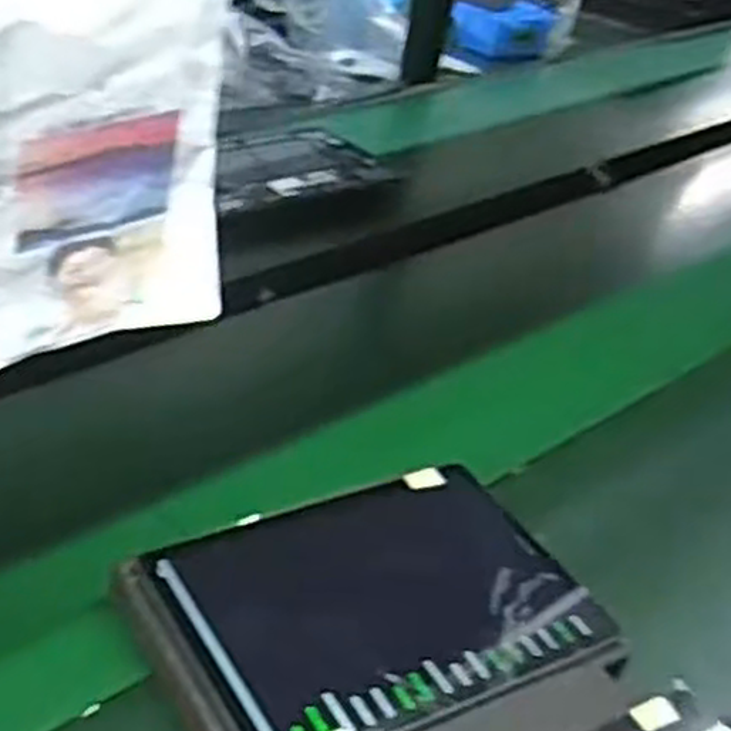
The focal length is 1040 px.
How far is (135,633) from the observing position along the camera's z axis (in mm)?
616

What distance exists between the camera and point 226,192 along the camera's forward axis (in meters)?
1.27

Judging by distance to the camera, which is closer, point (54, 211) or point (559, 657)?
point (54, 211)

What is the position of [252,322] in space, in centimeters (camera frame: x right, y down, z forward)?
(-20.7, -7.9, 187.8)

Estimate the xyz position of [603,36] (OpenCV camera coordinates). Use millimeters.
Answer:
(490, -692, 2301)

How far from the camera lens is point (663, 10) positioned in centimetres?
221.9

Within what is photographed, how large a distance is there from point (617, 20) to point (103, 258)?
2089mm

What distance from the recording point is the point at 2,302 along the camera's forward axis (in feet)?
1.28

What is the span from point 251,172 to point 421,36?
0.51 metres

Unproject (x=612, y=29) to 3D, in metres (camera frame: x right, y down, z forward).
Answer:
(0.502, -0.699, 2.278)

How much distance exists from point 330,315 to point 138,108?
5.003ft

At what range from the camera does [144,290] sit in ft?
1.45

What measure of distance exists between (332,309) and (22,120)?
1563 mm

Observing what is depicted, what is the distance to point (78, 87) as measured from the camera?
36.0 centimetres

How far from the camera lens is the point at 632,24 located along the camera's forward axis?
228.5cm

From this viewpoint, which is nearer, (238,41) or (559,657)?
(559,657)

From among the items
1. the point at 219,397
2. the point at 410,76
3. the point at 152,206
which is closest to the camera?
the point at 152,206

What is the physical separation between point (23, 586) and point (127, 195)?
0.34 meters

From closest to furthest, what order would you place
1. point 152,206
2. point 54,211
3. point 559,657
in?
point 54,211 → point 152,206 → point 559,657

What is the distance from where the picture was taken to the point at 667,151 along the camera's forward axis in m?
1.45

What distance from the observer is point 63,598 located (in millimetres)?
640

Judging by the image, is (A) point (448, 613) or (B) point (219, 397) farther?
(B) point (219, 397)

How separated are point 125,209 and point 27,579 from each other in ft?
1.10
